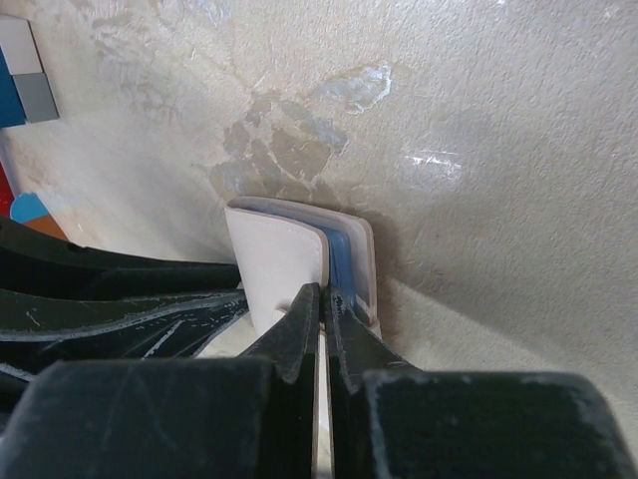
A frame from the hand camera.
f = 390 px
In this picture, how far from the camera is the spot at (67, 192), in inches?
I'd say 13.4 in.
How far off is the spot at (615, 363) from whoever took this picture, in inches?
4.6 in from the camera.
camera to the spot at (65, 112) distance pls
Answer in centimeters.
Close to 27.5 cm.
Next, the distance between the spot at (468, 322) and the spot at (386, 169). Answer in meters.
Close to 0.063 m.
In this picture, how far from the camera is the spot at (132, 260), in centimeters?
Around 18.9 cm.
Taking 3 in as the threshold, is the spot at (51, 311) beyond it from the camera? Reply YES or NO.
YES
